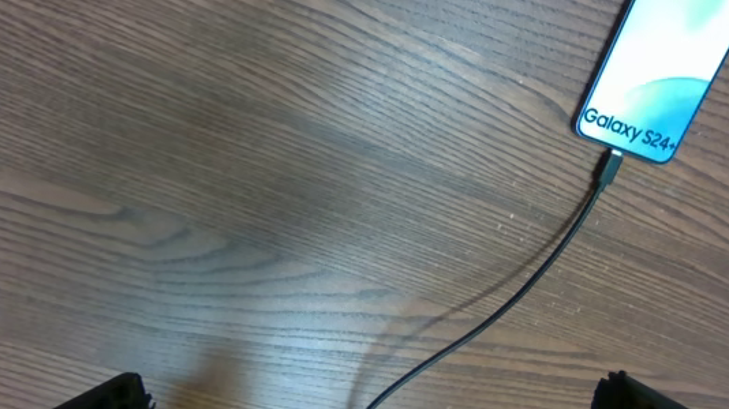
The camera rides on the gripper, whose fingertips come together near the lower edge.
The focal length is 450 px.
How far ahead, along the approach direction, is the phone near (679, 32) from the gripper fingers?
22.5 centimetres
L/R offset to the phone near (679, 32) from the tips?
right: 19.2 centimetres
